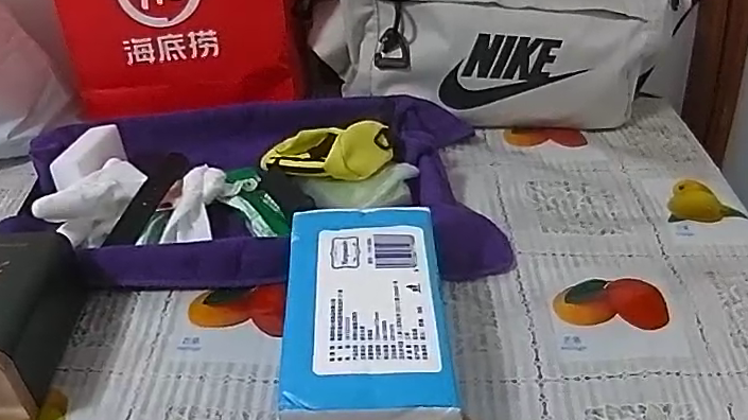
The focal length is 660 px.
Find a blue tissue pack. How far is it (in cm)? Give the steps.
Location: (365, 347)
Opposite edges: (282, 341), (448, 334)
Size in the image = √((448 - 282)² + (341 - 334)²) = 166 px
True size ≈ 8.7 cm
Distance = focal length × true size / size in the image = 660 × 8.7 / 166 = 34.6 cm
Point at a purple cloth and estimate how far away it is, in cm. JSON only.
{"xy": [229, 136], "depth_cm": 60.5}
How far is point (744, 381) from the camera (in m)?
0.35
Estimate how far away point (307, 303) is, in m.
0.36
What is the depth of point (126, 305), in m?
0.46
